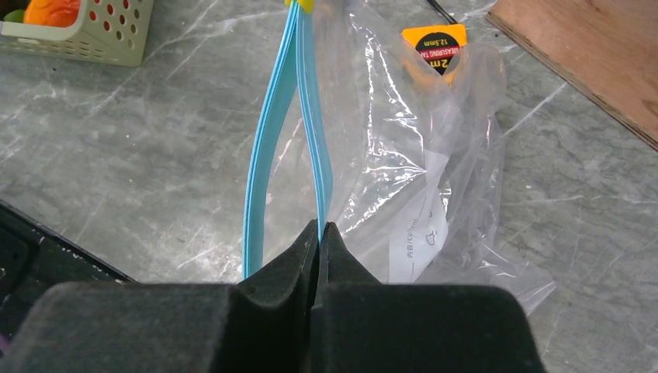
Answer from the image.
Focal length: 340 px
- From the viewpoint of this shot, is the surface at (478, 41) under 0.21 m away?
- No.
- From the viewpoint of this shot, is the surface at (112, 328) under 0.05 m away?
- Yes.
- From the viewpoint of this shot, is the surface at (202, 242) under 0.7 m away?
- Yes.
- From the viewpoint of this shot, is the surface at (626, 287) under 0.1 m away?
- No.
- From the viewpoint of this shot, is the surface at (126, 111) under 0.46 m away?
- Yes.
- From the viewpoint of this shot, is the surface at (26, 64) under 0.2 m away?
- No.
